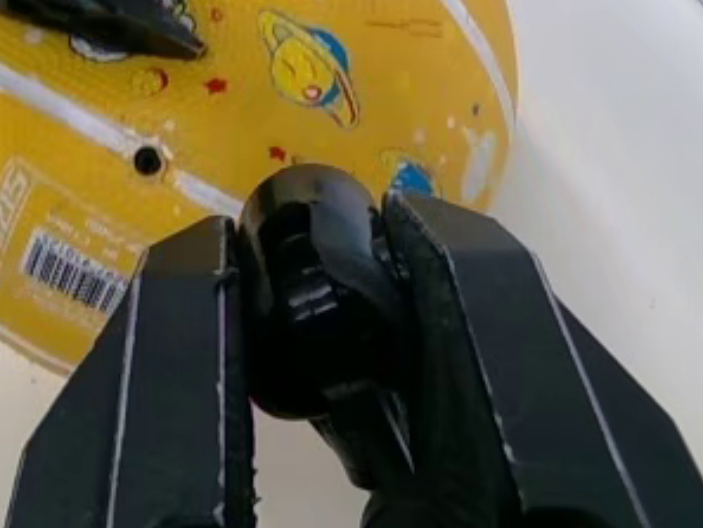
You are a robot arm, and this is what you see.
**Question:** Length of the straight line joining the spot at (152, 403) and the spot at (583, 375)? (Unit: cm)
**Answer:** 3.1 cm.

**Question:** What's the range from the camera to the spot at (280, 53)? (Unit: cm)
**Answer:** 19.1 cm.

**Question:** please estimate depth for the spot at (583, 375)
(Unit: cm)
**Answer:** 7.1 cm.

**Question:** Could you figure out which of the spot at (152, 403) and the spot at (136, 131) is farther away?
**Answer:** The spot at (136, 131).

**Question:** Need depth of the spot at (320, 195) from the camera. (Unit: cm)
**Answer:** 9.9 cm.

